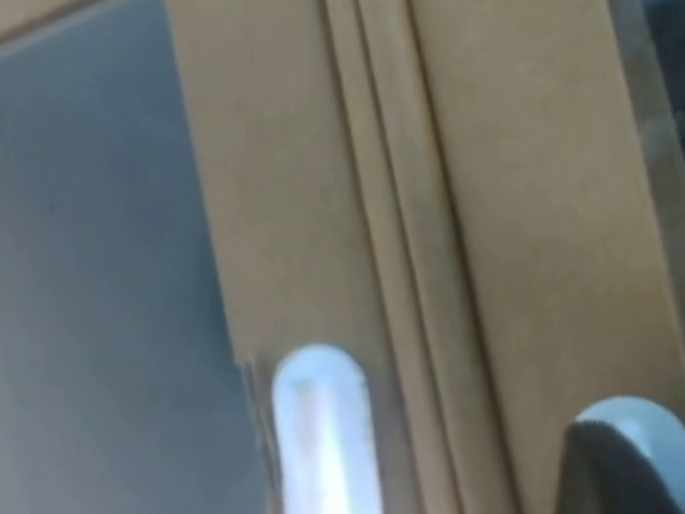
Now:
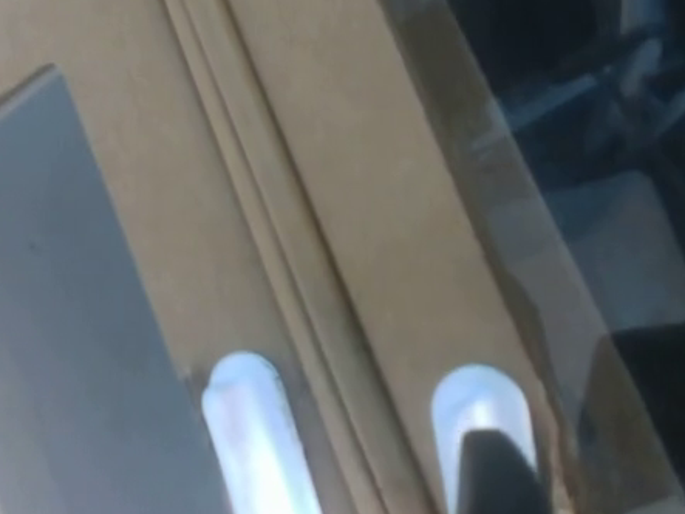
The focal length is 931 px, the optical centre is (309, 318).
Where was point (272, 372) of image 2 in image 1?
[359, 376]
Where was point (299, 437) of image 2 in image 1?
[376, 456]
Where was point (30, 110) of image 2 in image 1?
[110, 22]
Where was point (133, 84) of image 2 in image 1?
[249, 13]
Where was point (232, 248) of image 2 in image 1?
[336, 224]
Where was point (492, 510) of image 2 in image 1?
on the gripper
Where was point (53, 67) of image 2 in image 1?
out of view
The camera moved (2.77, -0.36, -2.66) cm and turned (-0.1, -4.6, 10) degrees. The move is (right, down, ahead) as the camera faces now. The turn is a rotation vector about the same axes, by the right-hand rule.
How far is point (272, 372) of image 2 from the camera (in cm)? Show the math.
Match in image 1: (359, 376)
Lens distortion: small
Corrected for the turn = (359, 376) rotated by (0.1, 4.6, -10) degrees = (443, 359)
Shift in x = 443 - 272 = 171 px
Pixels from centre = 443 - 309 = 134 px
Depth = (focal length * move right - pixels from centre * move ahead) / shift = (931 * 2.77 - 134 * (-2.66)) / 171 = (2578.87 - (-356.44)) / 171 = 2935.31 / 171 = 17.2 cm
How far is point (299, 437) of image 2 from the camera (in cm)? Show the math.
Match in image 1: (376, 456)
Lens distortion: small
Corrected for the turn = (376, 456) rotated by (0.1, 4.6, -10) degrees = (474, 435)
Shift in x = 474 - 299 = 175 px
Pixels from centre = 474 - 309 = 165 px
Depth = (focal length * move right - pixels from centre * move ahead) / shift = (931 * 2.77 - 165 * (-2.66)) / 175 = (2578.87 - (-438.9)) / 175 = 3017.77 / 175 = 17.2 cm
